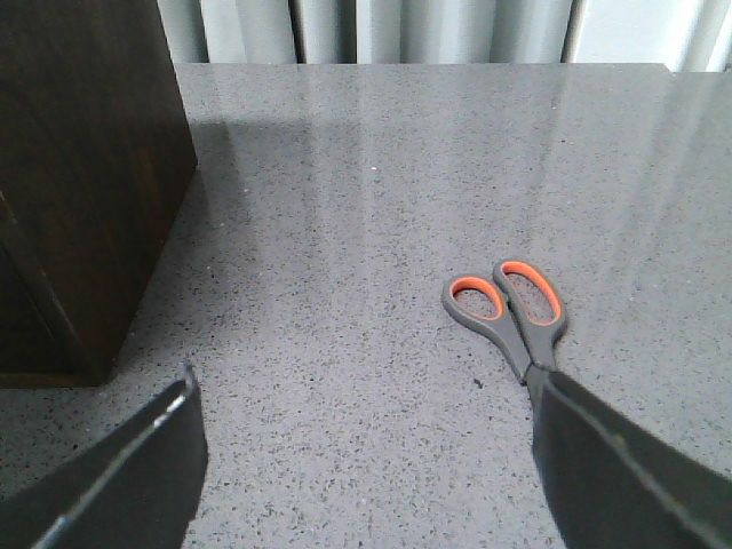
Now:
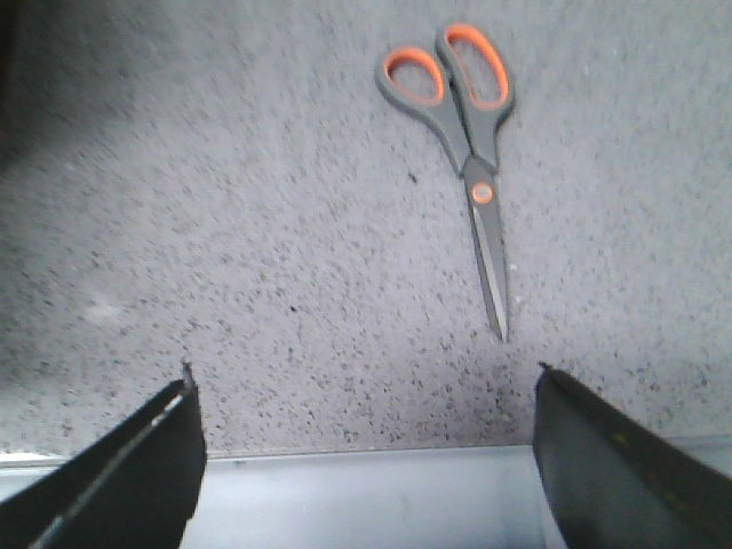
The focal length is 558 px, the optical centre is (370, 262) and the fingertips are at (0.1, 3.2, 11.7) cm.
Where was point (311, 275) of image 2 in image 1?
[383, 468]
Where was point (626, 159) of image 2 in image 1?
[683, 376]
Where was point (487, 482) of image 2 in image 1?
out of view
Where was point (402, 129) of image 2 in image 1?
[466, 341]
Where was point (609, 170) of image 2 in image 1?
[667, 386]
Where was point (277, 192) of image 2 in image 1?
[354, 390]
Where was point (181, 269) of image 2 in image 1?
[263, 455]
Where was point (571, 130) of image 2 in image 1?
[624, 349]
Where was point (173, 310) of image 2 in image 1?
[251, 494]
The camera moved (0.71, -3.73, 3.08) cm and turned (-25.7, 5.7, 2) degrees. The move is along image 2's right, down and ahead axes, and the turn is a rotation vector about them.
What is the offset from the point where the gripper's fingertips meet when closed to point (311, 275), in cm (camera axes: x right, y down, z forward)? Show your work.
Match in image 1: (383, 468)
Lens distortion: small
Without the rotation = (383, 468) rotated by (25.7, -5.7, -2) degrees = (330, 209)
Shift in y = 209 - 275 = -66 px
Pixels from centre = 209 - 262 = -53 px
Depth = (focal length * move down - pixels from centre * move ahead) / shift = (558 * (-3.73) - (-53) * 3.08) / (-66) = (-2081.34 - (-163.24)) / (-66) = -1918.1 / (-66) = 29.1 cm
Right of the camera = (x - centre x) * depth / focal length = (311 - 370) * 29.1 / 558 = -3.1 cm
Down from the camera = (y - centre y) * depth / focal length = (275 - 262) * 29.1 / 558 = 0.7 cm
From the fingertips = (right, down, depth) - fingertips = (-3.1, 0.7, 29.1) - (0.1, 3.2, 11.7) = (-3.2, -2.5, 17.4) cm
Between the fingers? no
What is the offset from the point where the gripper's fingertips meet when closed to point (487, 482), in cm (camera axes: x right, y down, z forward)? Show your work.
Match in image 1: out of view, so can't triangulate
Estimated depth ~ 25.4 cm
Right of the camera = (x - centre x) * depth / focal length = (487 - 370) * 25.4 / 558 = 5.3 cm
Down from the camera = (y - centre y) * depth / focal length = (482 - 262) * 25.4 / 558 = 10.0 cm
From the fingertips = (right, down, depth) - fingertips = (5.3, 10.0, 25.4) - (0.1, 3.2, 11.7) = (5.2, 6.8, 13.7) cm
Between the fingers? no
